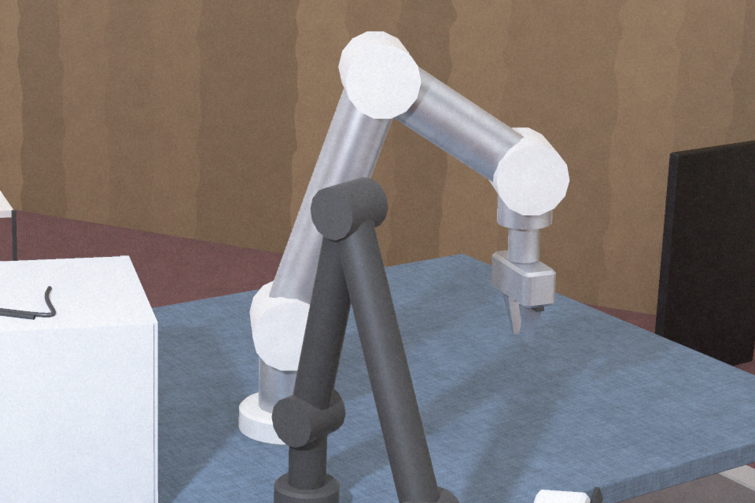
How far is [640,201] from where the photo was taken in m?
5.160

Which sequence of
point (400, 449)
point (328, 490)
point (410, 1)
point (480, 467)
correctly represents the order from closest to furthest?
point (400, 449)
point (328, 490)
point (480, 467)
point (410, 1)

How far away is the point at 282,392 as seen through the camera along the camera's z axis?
2.342m

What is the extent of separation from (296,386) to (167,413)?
1.292ft

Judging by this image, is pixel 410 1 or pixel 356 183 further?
pixel 410 1

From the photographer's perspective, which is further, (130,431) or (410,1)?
(410,1)

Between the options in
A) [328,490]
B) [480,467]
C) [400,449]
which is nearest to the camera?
[400,449]

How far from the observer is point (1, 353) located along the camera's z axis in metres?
2.009

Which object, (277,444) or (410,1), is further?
(410,1)

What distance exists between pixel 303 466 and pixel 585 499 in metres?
0.379

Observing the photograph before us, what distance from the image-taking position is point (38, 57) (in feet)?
19.327

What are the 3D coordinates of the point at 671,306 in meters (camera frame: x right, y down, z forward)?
(0.765, 0.144, 4.625)

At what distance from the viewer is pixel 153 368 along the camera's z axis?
2064 mm

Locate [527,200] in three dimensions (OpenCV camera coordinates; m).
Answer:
(0.193, -0.066, 2.288)

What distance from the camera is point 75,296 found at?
2130 millimetres

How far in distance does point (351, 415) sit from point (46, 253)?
3.325 meters

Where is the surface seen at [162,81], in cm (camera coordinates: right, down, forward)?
(-69.3, -54.8, 571.8)

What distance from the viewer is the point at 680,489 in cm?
338.4

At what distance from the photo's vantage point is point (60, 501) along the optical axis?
2078 mm

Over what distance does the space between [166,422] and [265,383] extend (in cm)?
15.8

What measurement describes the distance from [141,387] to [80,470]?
12.2cm

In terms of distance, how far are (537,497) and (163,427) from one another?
2.149 feet

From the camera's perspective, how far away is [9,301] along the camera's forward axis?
2.105 metres
